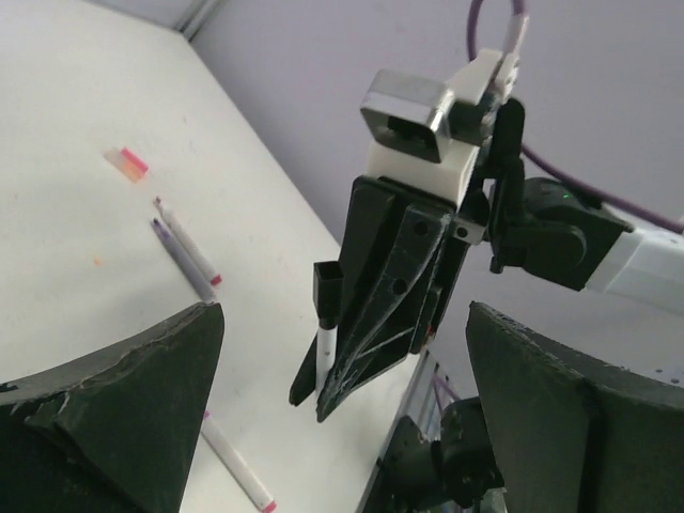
front-most of the spot at <2, 133>, the spot at <27, 469> - the spot at <27, 469>
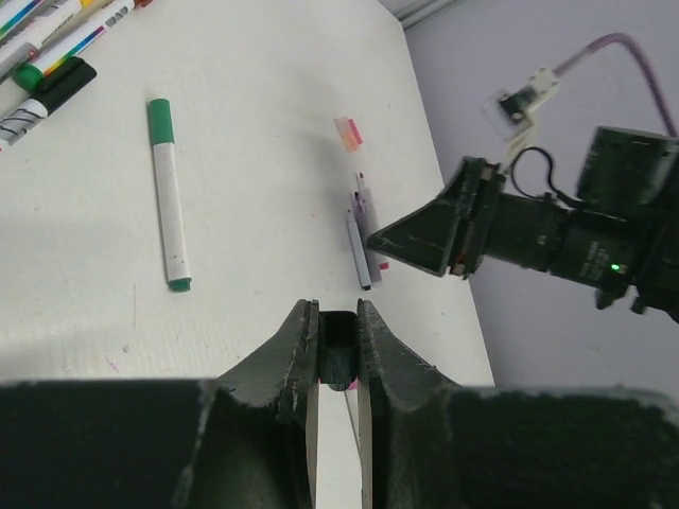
front-most of the spot at <159, 66>, the spot at <50, 127> - the spot at <50, 127>
